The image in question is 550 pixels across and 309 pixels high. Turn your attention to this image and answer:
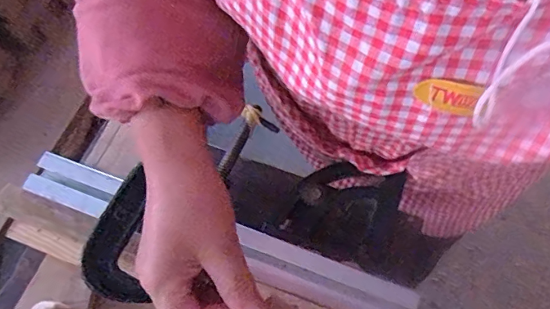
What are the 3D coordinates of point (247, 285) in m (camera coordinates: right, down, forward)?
(-0.017, 0.083, 0.282)

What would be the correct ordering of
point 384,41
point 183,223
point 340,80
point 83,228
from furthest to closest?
point 83,228
point 183,223
point 340,80
point 384,41

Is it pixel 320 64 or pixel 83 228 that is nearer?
pixel 320 64

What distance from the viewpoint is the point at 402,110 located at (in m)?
0.219

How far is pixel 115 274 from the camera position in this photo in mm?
380

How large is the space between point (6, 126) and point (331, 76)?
56.2 cm

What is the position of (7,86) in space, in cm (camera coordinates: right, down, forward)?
(-34.8, -8.8, 61.0)

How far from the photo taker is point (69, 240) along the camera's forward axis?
0.413 meters

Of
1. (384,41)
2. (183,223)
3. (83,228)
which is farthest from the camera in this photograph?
(83,228)

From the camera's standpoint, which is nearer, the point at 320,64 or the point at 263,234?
the point at 320,64

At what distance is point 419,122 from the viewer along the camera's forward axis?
0.736 feet

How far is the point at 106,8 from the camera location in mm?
280

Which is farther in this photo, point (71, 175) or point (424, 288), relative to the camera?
point (71, 175)

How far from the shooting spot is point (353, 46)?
0.643 feet

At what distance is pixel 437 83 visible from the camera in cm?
19.8

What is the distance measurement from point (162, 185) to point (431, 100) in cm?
16.6

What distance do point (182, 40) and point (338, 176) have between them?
0.229 metres

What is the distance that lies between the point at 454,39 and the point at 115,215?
1.025 ft

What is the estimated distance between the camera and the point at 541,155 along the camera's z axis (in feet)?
0.718

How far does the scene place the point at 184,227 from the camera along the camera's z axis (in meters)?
0.274

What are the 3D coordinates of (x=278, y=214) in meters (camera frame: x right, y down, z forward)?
(0.005, 0.057, 0.416)

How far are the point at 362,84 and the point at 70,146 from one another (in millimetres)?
491

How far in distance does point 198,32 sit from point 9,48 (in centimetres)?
41.9
